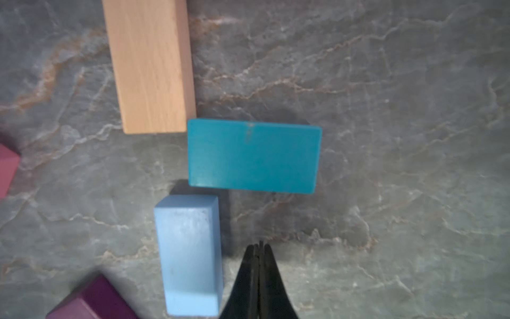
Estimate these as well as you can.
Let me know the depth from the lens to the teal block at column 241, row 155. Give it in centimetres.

8.2 centimetres

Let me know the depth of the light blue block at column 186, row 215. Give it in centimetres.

8.7 centimetres

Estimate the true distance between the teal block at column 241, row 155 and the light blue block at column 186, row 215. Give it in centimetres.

3.9 centimetres

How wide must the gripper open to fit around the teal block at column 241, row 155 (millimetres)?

29 millimetres

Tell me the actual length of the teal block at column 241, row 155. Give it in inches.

2.3 inches

